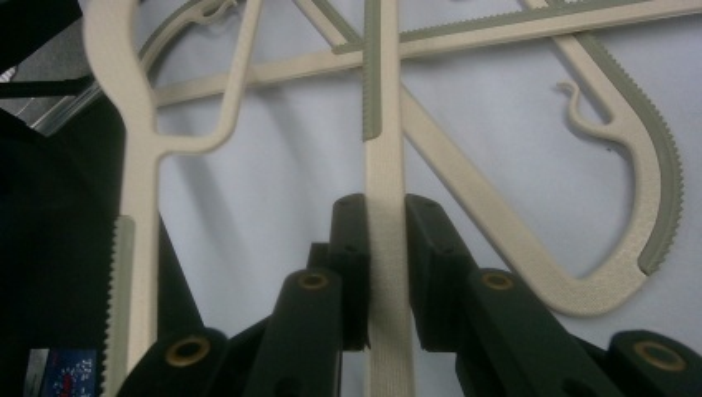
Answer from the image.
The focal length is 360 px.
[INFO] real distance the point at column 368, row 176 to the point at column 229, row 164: 10 centimetres
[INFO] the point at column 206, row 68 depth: 21 centimetres
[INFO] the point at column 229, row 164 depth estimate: 18 centimetres
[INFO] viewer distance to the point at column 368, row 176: 11 centimetres
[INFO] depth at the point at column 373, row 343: 9 centimetres
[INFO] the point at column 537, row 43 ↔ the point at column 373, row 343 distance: 14 centimetres
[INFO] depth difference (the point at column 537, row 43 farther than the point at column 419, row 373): 2 centimetres
